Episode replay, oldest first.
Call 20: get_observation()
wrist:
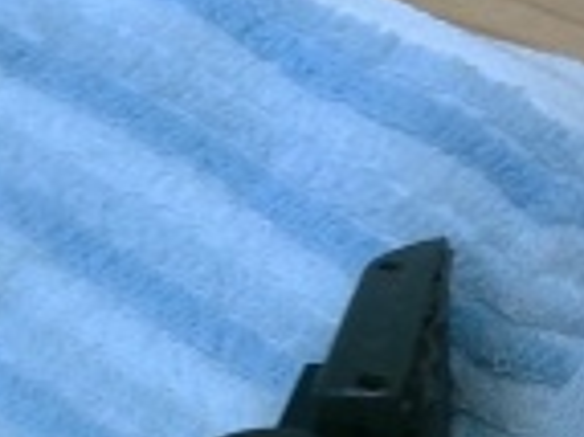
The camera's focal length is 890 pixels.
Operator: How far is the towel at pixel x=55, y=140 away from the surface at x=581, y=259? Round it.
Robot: 7 centimeters
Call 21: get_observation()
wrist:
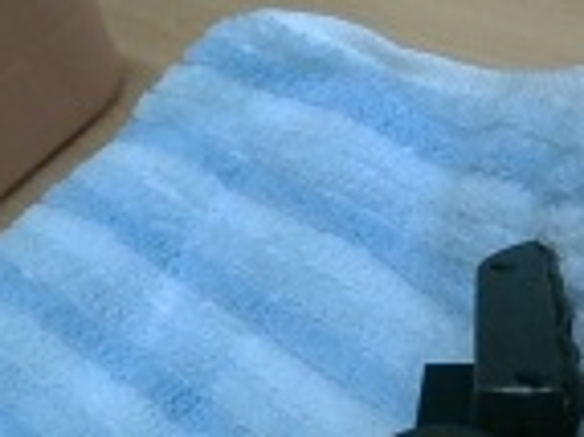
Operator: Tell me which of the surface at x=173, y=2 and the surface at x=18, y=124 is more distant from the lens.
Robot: the surface at x=173, y=2
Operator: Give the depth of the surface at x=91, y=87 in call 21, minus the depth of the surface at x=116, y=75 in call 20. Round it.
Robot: 19 centimeters
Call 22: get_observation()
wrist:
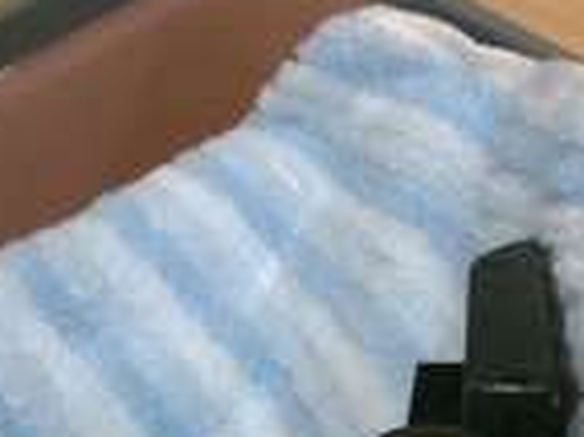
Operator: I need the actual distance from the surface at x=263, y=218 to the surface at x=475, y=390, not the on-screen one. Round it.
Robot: 10 centimeters
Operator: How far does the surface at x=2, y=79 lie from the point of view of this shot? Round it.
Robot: 20 centimeters
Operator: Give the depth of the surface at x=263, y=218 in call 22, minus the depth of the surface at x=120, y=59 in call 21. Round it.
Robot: -17 centimeters
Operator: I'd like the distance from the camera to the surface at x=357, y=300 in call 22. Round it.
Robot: 14 centimeters
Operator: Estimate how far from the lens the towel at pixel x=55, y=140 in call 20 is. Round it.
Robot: 12 centimeters
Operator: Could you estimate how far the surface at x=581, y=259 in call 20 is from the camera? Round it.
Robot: 9 centimeters
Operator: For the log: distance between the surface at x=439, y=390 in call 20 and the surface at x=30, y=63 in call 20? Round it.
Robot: 8 centimeters
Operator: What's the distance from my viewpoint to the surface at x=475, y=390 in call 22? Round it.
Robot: 8 centimeters
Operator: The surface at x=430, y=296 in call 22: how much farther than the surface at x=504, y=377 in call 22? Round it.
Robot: 6 centimeters
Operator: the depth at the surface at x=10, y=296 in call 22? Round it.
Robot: 16 centimeters
